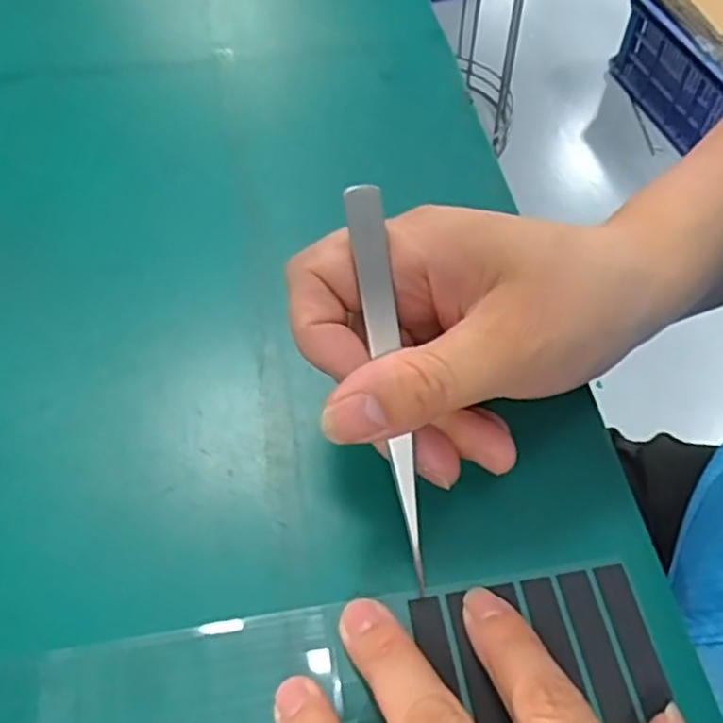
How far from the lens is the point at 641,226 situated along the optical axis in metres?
0.225

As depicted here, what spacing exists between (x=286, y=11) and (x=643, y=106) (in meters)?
1.316

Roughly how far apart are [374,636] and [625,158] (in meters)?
1.397

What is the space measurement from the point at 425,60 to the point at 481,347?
22.9cm

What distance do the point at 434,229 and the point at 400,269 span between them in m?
0.015

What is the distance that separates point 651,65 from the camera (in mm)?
1429

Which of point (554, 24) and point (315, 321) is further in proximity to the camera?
point (554, 24)

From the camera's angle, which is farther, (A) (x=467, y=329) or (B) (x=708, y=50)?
(B) (x=708, y=50)

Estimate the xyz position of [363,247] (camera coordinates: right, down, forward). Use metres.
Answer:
(0.001, -0.033, 0.204)

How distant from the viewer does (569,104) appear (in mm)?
1461

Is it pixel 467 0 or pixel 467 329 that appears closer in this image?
pixel 467 329

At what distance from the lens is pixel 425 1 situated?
393 mm

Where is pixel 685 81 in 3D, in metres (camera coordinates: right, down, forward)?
(0.624, -0.539, 1.345)

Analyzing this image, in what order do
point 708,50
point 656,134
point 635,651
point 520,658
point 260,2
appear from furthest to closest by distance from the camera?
point 656,134 > point 708,50 > point 260,2 > point 635,651 > point 520,658

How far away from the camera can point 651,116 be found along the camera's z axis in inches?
57.78

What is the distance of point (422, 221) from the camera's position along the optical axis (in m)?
0.203

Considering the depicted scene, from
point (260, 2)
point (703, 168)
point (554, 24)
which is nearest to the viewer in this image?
point (703, 168)

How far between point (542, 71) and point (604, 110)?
21.2cm

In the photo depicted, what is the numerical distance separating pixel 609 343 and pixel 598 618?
86 mm

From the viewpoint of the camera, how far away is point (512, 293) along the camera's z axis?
19.5 centimetres

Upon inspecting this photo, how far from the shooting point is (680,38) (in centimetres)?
131.4

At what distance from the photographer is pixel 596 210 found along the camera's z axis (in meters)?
1.449

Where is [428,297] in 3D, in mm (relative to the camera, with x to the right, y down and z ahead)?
(20, -19, 209)
